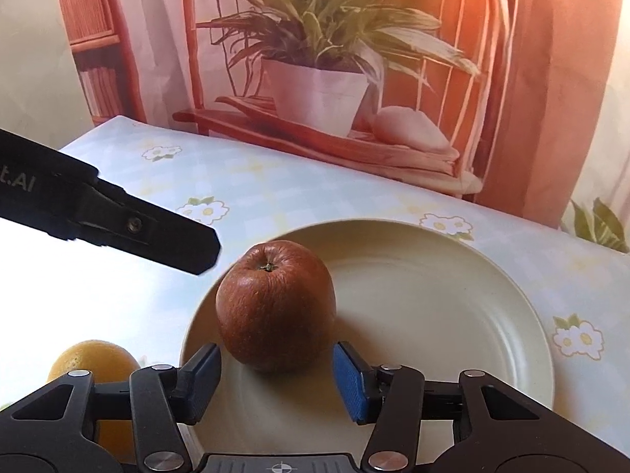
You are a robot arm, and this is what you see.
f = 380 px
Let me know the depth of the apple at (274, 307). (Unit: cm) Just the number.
16.9

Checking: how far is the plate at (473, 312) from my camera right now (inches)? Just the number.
8.2

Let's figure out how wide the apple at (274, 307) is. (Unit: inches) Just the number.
2.3

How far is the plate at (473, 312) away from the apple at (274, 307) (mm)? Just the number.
126

